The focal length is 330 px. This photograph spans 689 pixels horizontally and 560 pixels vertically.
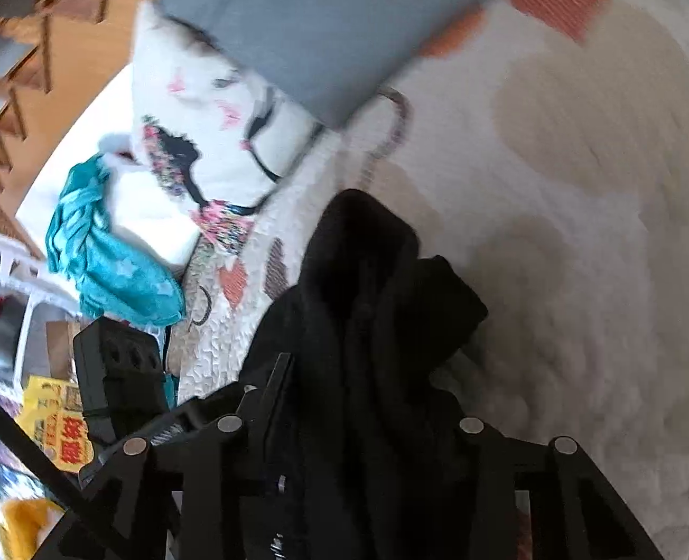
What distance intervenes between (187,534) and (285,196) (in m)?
0.399

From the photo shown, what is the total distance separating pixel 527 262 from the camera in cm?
11.6

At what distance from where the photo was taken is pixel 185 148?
0.381 metres

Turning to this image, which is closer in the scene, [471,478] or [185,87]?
[471,478]

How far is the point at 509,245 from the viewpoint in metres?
0.125

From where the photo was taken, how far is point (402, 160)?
0.679ft

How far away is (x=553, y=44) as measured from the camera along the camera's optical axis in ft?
0.356

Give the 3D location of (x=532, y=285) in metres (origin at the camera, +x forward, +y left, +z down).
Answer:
(0.112, -0.074, 0.002)

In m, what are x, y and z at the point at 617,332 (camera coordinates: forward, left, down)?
(0.079, -0.091, 0.018)

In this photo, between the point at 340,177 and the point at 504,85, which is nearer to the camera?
the point at 504,85

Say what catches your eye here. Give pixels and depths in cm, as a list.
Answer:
- teal cloth [107, 273]: 61.8 cm
- pants [372, 273]: 12.6 cm

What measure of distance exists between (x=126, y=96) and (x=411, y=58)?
0.663 meters

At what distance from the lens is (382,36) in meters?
0.208

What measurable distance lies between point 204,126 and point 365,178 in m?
0.245

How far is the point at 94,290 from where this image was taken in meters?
0.618

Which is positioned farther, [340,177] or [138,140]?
[138,140]

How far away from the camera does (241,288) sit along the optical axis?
50.3 cm

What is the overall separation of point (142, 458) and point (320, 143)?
35.0 cm
